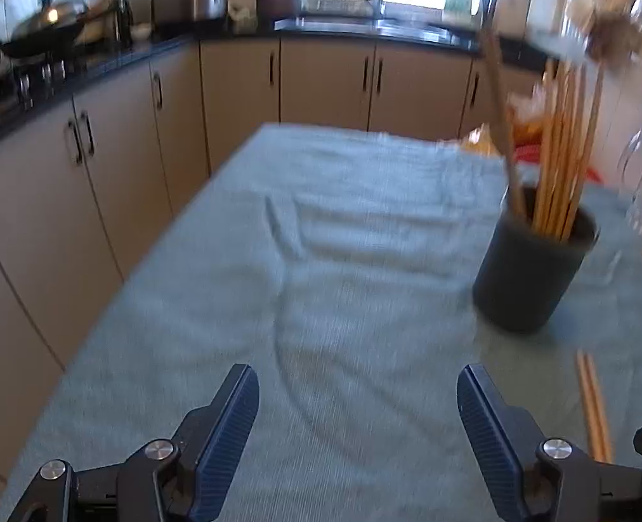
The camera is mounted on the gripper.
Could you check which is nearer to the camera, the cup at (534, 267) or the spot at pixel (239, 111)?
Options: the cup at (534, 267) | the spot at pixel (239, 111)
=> the cup at (534, 267)
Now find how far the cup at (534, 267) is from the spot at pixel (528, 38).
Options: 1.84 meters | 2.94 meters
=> 1.84 meters
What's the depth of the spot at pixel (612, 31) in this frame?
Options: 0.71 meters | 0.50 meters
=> 0.71 meters
